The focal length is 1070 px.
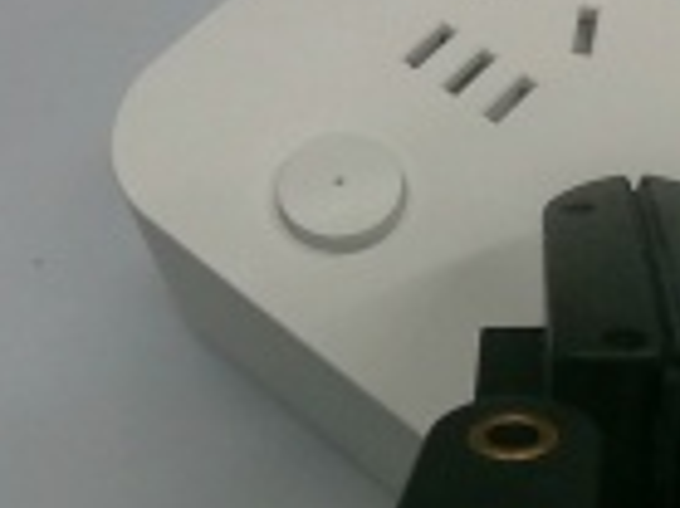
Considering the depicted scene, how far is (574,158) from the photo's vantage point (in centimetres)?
12.1

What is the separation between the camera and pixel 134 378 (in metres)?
0.15

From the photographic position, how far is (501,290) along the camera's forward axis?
0.11 metres

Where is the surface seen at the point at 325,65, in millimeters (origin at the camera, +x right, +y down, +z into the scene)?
(-1, -23, 133)

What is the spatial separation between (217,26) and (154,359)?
46 mm

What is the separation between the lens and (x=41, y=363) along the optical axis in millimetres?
154

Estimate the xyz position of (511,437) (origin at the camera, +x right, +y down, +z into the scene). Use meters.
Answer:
(0.013, 0.013, 0.076)

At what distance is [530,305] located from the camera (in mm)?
111

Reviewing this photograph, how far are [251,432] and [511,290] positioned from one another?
46mm

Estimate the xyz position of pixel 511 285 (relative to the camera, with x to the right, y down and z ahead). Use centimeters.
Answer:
(1.9, 0.3, 11.4)

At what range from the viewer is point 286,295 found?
0.385 ft

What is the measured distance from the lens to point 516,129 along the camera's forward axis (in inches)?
4.90

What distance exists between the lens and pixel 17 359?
15.5 centimetres

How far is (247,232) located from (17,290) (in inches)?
2.04

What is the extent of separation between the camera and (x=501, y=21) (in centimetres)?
13.3

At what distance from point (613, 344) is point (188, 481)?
0.08m

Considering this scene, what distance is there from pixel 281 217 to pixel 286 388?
0.03 m
